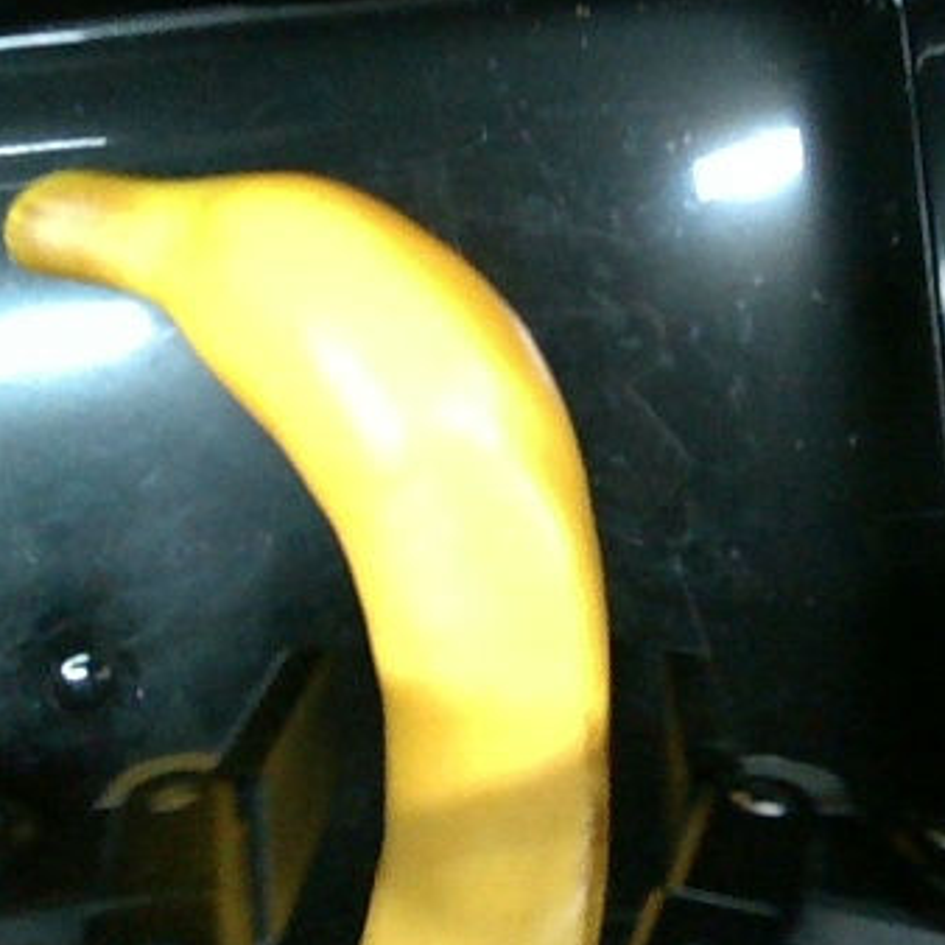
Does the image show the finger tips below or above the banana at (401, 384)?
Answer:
The finger tips appear below the banana at (401, 384) in the image.
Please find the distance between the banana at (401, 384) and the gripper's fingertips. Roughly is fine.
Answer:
Around 6 centimetres, I'd say.
